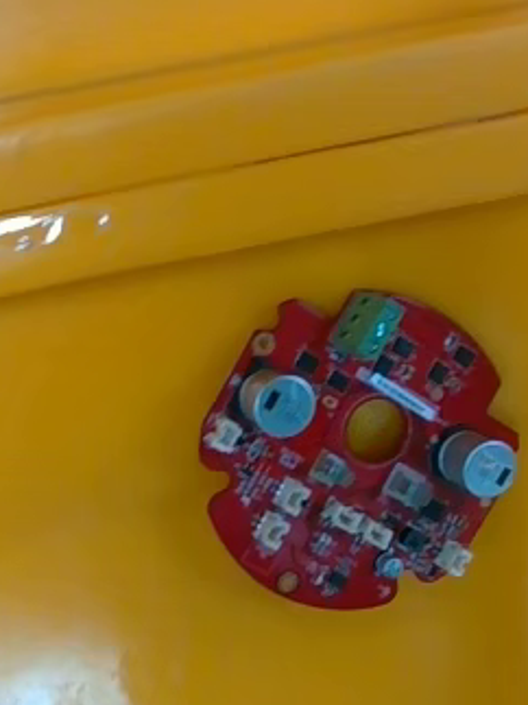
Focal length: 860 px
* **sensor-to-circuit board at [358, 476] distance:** 0.246 m
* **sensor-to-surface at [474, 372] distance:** 0.254 m
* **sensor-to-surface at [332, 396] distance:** 0.241 m
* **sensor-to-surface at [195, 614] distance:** 0.259 m
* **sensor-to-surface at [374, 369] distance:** 0.243 m
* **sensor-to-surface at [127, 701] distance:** 0.263 m
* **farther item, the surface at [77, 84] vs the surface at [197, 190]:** The surface at [77, 84]
